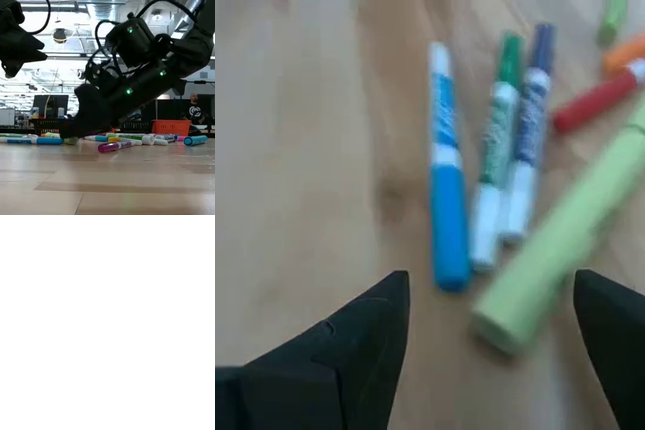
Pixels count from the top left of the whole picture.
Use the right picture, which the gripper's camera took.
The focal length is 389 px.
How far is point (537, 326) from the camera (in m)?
0.115
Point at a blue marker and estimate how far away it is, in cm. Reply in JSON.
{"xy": [444, 179], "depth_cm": 14.0}
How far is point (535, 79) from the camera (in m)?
0.173
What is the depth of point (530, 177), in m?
0.142
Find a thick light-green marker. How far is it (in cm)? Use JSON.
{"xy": [574, 215], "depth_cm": 12.2}
